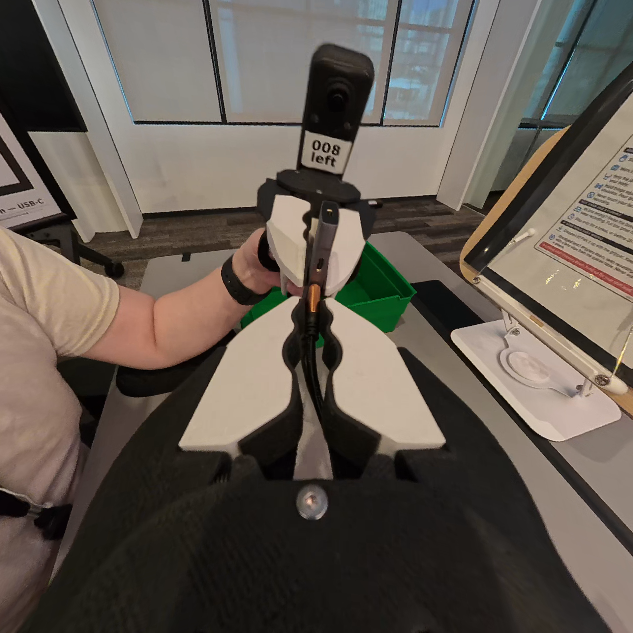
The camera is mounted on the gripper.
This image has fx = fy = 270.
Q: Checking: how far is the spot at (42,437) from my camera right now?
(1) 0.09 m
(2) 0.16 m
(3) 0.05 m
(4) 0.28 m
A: (4)
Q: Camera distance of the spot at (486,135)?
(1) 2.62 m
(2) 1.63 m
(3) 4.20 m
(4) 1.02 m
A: (1)
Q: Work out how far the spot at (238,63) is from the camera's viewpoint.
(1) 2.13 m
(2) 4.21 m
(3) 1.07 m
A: (1)
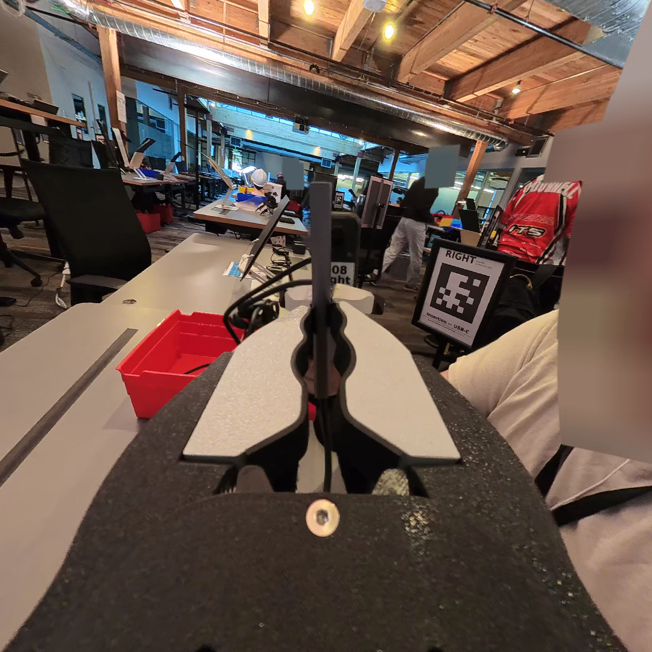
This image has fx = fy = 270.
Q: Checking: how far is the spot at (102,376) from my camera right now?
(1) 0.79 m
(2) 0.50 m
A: (2)
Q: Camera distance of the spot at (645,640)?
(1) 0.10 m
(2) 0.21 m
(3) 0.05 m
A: (2)
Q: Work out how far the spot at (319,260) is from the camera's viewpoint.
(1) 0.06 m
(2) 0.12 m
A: (2)
